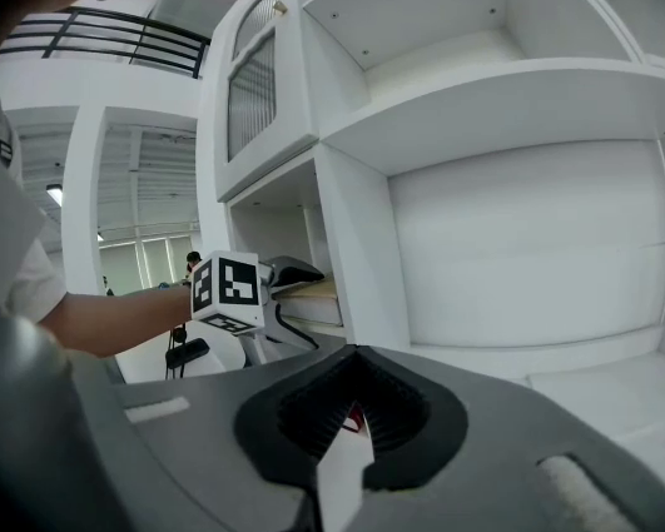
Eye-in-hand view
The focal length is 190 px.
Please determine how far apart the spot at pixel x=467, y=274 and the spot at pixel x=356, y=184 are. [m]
Close to 0.285m.
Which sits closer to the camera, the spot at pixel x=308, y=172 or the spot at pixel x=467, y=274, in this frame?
The spot at pixel x=308, y=172 is closest.
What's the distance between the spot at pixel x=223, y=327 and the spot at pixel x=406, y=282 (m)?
Best guess: 0.362m.
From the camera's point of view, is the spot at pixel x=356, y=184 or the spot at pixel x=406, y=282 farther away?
It would be the spot at pixel x=406, y=282.
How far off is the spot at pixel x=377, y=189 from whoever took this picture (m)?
Approximately 0.321m.
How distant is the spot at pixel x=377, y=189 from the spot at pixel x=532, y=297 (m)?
About 0.376m.
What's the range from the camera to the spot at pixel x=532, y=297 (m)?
The spot at pixel x=532, y=297 sits about 0.249m away.
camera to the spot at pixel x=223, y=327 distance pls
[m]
Maybe 0.223m.
